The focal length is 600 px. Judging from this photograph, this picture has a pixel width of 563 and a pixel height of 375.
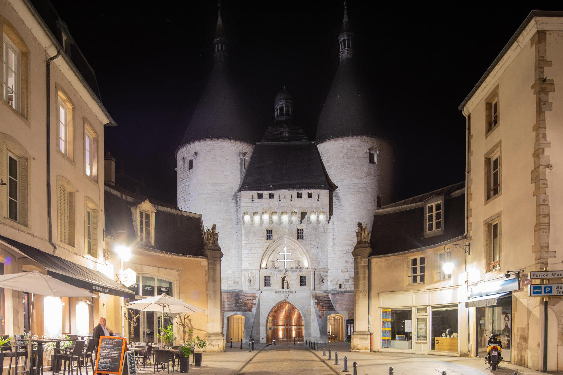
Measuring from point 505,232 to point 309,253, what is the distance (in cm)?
3311

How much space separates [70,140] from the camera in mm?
19179

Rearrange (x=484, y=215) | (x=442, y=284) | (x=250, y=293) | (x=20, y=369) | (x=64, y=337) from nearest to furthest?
1. (x=20, y=369)
2. (x=64, y=337)
3. (x=484, y=215)
4. (x=442, y=284)
5. (x=250, y=293)

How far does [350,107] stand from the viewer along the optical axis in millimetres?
53915

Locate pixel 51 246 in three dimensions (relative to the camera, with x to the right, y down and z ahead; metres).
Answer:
(-6.12, 1.56, 16.07)

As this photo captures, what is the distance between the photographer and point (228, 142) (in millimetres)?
54061

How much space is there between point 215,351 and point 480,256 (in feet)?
51.4

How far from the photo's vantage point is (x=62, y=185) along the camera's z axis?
18.0 metres

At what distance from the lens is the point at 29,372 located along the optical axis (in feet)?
39.5

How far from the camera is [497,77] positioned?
20.8 metres

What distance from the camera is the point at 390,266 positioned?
30.6 meters

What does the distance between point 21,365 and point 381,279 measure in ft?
68.9

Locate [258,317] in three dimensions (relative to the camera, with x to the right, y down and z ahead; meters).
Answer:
(-1.95, 10.82, 50.49)

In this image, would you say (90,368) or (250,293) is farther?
(250,293)

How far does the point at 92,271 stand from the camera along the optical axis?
1895 cm

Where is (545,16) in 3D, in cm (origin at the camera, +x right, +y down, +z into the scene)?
(746, -484, 1709)

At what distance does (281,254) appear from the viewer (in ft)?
171

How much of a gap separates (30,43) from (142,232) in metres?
15.1

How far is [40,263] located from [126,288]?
699 cm

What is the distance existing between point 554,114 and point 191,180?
40318 mm

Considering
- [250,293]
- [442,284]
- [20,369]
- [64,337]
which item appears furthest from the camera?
[250,293]

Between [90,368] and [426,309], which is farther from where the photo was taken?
[426,309]

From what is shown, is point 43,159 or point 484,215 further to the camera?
point 484,215
